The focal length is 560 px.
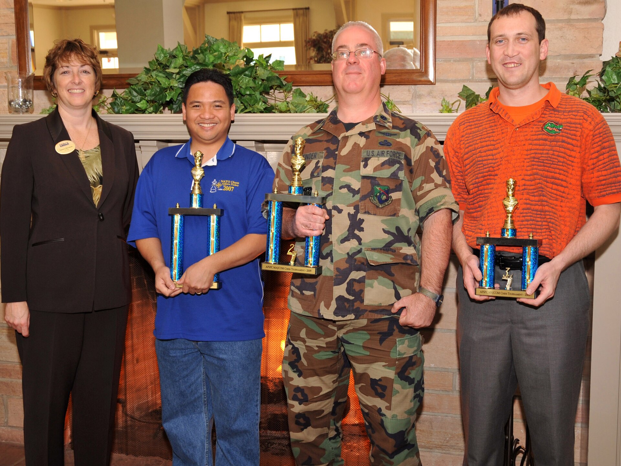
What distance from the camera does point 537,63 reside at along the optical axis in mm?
1887

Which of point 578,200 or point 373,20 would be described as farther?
point 373,20

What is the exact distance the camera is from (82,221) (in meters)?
2.14

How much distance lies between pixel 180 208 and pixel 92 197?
0.40m

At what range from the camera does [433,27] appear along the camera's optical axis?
8.43 feet

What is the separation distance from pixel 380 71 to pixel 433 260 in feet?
2.30

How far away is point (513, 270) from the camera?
1.86 meters

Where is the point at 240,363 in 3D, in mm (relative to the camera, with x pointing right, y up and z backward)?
(-255, -479, -2064)

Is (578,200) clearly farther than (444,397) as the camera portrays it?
No

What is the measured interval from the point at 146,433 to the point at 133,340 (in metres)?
0.50

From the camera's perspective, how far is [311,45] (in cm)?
269

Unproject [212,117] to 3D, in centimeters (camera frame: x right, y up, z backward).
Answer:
(-36, 43, -211)

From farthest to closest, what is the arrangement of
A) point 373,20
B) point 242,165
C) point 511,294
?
point 373,20, point 242,165, point 511,294

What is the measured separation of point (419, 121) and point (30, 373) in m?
1.81

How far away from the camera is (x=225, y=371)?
2.06m

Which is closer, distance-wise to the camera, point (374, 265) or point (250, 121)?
point (374, 265)

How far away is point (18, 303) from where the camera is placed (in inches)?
83.8

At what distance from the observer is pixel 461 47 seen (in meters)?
2.59

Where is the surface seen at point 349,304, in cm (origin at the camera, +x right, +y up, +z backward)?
(13, -24, -192)

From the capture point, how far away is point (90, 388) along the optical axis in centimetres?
218

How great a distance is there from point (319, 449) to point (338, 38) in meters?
1.47

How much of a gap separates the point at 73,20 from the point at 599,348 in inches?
116

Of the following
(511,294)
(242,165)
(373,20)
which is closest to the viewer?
(511,294)
